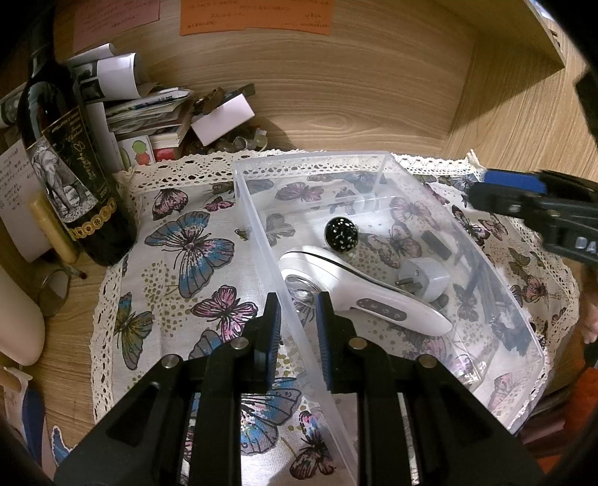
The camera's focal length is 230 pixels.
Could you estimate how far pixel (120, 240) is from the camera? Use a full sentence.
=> The estimated depth of pixel (120, 240) from the camera is 18.5 cm.
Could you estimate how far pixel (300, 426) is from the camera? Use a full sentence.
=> The estimated depth of pixel (300, 426) from the camera is 11.4 cm.
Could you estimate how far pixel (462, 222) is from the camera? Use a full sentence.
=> The estimated depth of pixel (462, 222) from the camera is 27.7 cm.
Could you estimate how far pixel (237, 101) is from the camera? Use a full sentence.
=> The estimated depth of pixel (237, 101) from the camera is 22.1 cm.
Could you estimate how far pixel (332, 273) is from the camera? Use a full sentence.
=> The estimated depth of pixel (332, 273) from the camera is 15.3 cm.
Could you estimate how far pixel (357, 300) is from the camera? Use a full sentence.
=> The estimated depth of pixel (357, 300) from the camera is 15.6 cm.
